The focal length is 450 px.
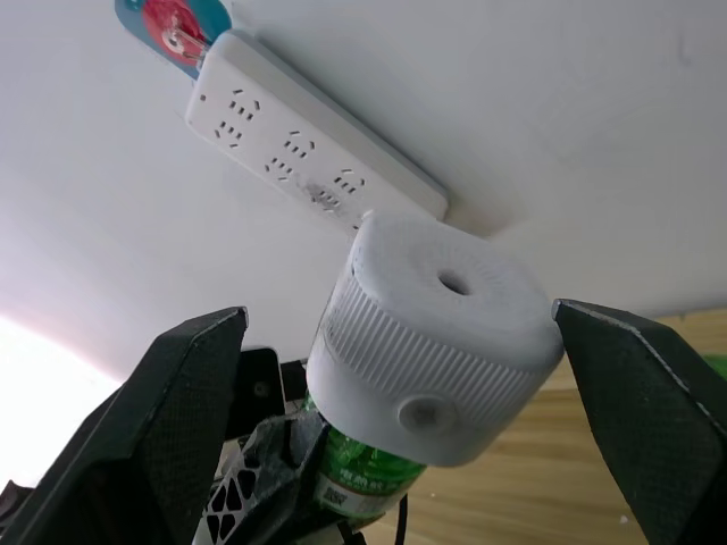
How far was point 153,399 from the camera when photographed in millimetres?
62

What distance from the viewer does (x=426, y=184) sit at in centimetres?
29.6

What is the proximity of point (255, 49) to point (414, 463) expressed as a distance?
247mm

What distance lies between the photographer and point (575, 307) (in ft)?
0.292

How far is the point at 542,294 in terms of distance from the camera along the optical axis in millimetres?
112

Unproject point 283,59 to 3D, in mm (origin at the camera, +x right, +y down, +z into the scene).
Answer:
(-56, -148, 297)

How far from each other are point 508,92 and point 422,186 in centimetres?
7.7

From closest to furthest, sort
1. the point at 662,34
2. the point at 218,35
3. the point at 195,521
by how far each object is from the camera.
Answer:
1. the point at 195,521
2. the point at 662,34
3. the point at 218,35

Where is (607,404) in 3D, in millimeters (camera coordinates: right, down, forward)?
(44, 24, 80)

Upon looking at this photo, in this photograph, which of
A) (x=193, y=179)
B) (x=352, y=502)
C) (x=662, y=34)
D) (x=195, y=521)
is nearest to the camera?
(x=195, y=521)

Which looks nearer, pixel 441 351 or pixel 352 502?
pixel 441 351

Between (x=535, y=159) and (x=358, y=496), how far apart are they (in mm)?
244

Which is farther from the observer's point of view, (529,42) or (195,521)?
(529,42)

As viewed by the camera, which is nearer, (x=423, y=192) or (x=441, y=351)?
(x=441, y=351)

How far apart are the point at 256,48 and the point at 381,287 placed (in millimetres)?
230

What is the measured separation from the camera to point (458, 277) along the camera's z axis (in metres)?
0.106

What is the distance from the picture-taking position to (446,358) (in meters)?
0.088

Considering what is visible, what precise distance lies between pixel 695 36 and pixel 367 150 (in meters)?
0.179

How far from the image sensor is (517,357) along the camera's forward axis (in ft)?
0.296

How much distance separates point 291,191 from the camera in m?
0.324

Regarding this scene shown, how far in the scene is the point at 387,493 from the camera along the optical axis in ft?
0.387

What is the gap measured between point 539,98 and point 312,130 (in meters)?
0.136

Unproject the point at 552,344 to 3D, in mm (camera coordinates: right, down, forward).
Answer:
(41, 15, 96)
